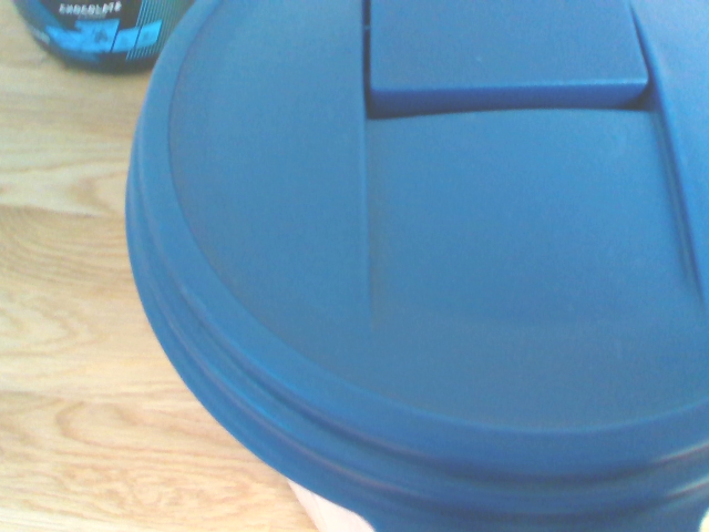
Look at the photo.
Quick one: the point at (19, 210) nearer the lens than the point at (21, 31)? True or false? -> true
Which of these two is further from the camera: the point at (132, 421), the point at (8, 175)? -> point at (8, 175)
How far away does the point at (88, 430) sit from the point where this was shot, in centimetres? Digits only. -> 27.8
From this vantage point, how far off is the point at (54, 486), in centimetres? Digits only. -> 26.7
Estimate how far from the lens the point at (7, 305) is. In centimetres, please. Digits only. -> 30.3
